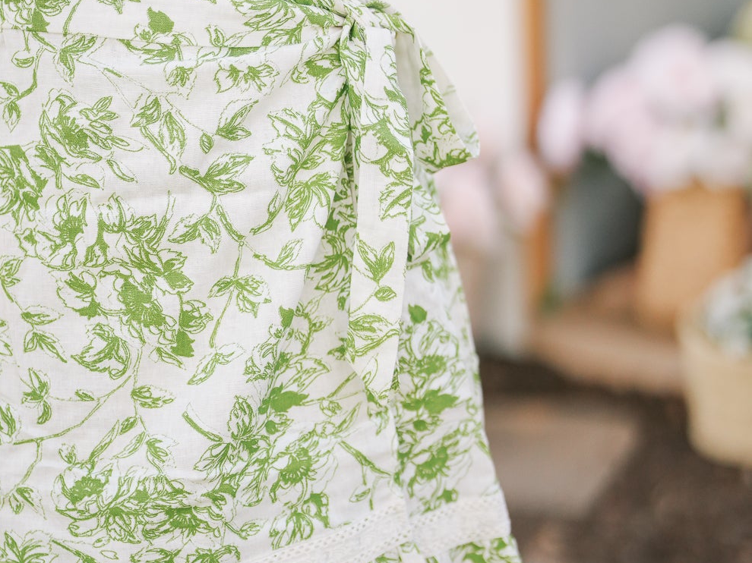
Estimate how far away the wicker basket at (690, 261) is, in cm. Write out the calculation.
Edge pixels: (672, 189), (672, 328)
Physical size ~ 33.2 cm
Apparent size = 328 - 189 = 139 px
Focal length ~ 1540 px
Depth = focal length * physical size / apparent size = 1540 * 33.2 / 139 = 367.8 cm
